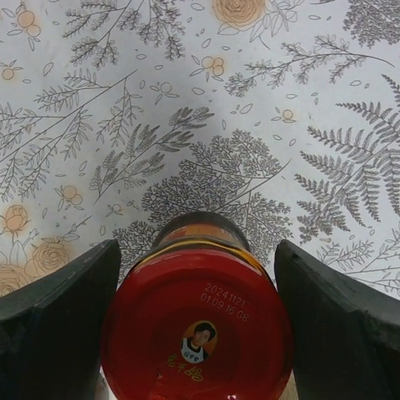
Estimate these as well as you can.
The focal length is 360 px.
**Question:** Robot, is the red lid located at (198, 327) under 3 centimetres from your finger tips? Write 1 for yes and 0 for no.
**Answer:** 0

